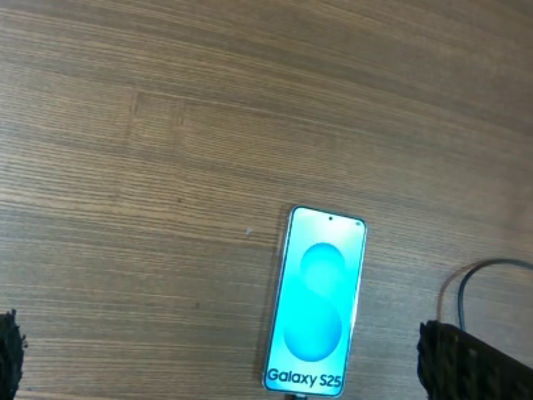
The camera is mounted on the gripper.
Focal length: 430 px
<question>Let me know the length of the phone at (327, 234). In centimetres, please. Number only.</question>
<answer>14.3</answer>
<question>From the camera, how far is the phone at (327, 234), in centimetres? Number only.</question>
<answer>35.1</answer>
